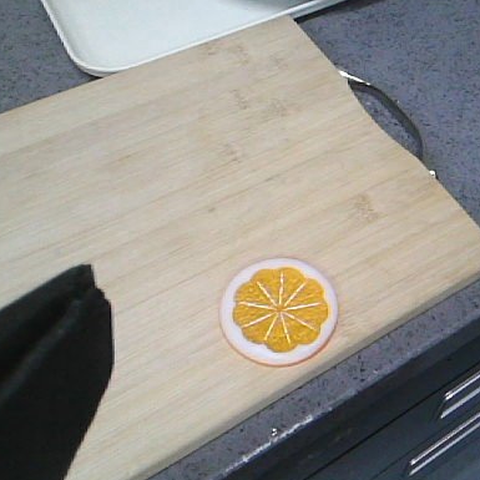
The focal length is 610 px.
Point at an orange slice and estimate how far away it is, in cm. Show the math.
Pixel: (279, 309)
Edge pixels: (220, 311), (337, 311)
Size in the image = 337 - 220 = 117 px
Physical size ≈ 5.8 cm
Distance = focal length × physical size / size in the image = 610 × 5.8 / 117 = 30.2 cm
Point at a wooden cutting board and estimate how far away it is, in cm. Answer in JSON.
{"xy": [216, 158], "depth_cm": 36.7}
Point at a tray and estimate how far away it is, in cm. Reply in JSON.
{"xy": [146, 4], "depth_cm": 47.4}
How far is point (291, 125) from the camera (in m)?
0.385
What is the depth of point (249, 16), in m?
0.468
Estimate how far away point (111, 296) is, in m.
0.311
